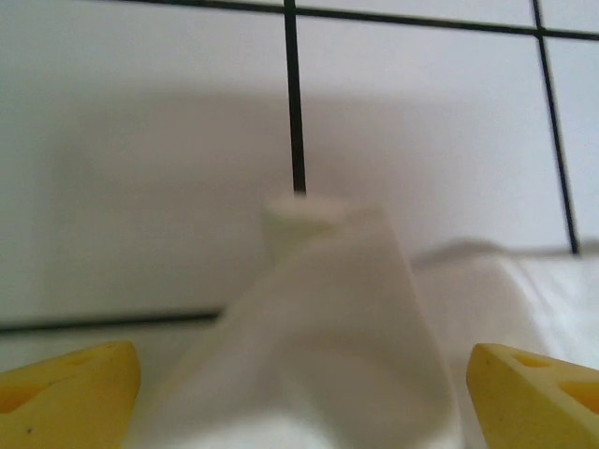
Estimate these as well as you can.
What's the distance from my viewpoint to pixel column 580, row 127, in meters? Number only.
0.14
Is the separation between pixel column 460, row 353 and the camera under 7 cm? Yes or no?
no
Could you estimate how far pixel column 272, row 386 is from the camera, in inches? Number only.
4
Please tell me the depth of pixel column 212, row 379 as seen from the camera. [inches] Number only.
4
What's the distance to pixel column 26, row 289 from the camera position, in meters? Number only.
0.10
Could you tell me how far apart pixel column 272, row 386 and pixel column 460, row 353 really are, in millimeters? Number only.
62
